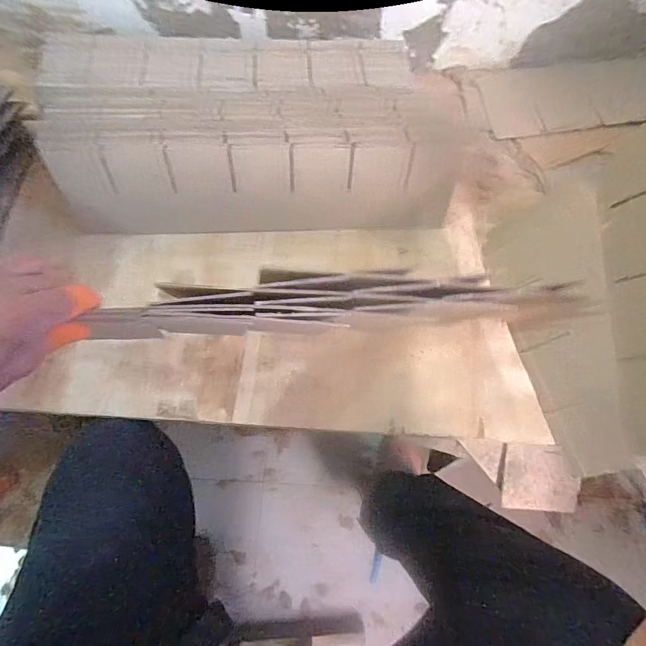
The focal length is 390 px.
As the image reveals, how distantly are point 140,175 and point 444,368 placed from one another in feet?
1.606

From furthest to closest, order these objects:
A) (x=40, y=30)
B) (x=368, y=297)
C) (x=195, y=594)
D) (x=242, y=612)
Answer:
1. (x=40, y=30)
2. (x=242, y=612)
3. (x=195, y=594)
4. (x=368, y=297)

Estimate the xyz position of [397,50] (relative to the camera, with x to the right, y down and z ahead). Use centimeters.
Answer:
(11.9, -43.4, 62.0)

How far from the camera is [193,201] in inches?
21.92

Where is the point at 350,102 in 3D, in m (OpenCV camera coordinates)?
(0.039, -0.314, 0.554)

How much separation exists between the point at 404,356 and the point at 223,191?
345mm

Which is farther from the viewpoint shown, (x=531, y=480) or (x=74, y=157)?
(x=531, y=480)

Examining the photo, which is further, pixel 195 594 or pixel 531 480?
pixel 531 480

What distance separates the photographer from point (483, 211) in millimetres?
637

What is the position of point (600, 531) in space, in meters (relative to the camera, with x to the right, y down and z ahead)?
(0.494, 0.371, 0.693)

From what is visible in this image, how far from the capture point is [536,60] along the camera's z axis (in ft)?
2.496

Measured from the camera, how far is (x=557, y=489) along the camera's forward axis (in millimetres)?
571

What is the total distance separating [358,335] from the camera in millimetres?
545

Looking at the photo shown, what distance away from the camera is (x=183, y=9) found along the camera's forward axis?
0.721 m

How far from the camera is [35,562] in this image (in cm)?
40.2

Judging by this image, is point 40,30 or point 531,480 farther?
point 40,30

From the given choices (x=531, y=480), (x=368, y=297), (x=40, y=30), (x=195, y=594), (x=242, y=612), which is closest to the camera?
(x=368, y=297)

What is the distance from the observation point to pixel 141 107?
53.3 centimetres

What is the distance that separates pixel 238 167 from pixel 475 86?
54.5cm

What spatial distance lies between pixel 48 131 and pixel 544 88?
0.841 meters

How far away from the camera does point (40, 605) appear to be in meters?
0.389

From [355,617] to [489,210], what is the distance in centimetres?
73.5

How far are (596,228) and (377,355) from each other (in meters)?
0.299
